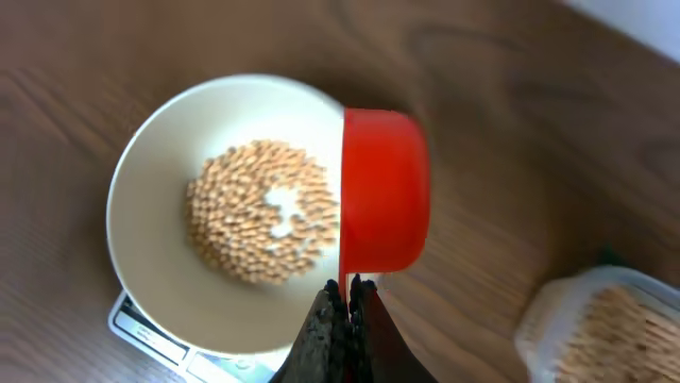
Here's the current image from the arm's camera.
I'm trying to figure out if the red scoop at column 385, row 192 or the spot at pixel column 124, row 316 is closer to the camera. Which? red scoop at column 385, row 192
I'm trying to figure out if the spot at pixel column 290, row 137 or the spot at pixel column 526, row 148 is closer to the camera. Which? spot at pixel column 290, row 137
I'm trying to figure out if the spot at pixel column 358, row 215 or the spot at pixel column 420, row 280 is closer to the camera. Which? spot at pixel column 358, row 215
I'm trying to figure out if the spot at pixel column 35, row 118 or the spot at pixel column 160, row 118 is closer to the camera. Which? spot at pixel column 160, row 118
